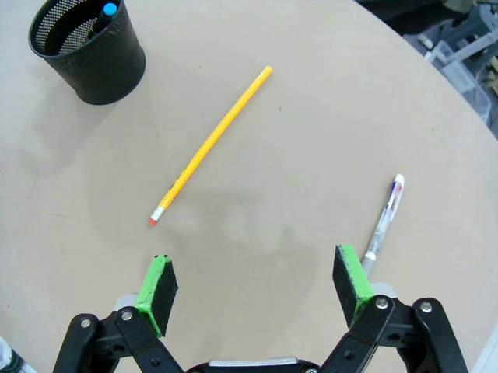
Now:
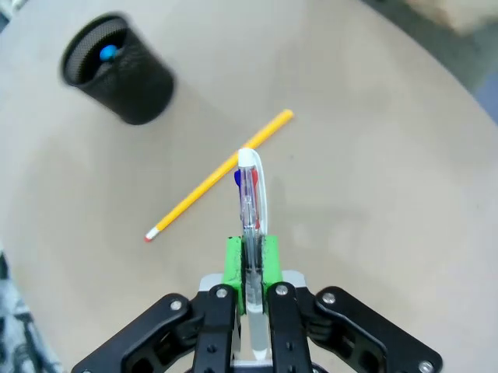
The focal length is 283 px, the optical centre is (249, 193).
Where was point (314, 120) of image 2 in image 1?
[291, 75]
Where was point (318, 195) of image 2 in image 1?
[311, 140]
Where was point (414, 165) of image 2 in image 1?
[379, 104]
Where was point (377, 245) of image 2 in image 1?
[369, 174]
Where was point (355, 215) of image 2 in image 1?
[346, 152]
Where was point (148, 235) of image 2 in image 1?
[153, 216]
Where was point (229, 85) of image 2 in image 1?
[202, 52]
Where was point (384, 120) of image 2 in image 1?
[348, 69]
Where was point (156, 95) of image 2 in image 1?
[132, 67]
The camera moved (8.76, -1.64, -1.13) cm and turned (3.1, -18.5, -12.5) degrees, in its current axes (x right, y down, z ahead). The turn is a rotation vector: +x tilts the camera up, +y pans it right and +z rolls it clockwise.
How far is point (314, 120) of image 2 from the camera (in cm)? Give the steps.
Match in image 1: (291, 75)
Lens distortion: too large to triangulate
Depth ~ 25.3 cm
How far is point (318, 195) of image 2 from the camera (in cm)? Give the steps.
Match in image 1: (311, 140)
Lens distortion: small
Without the rotation = (311, 140) rotated by (-3.1, 18.5, 12.5) degrees = (427, 177)
Disparity in x = 427 - 318 = 109 px
Pixels from centre = 427 - 249 = 178 px
Depth = (focal length * move right - pixels from centre * move ahead) / disparity = (283 * 8.76 - 178 * (-1.13)) / 109 = (2479.08 - (-201.14)) / 109 = 2680.22 / 109 = 24.6 cm
